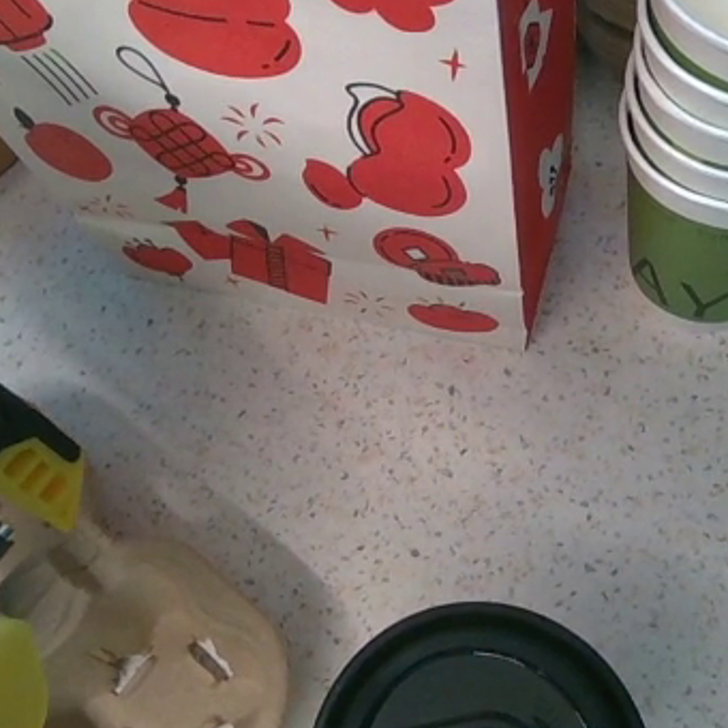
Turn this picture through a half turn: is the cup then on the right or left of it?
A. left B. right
A. left
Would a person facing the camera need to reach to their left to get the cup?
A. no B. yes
B. yes
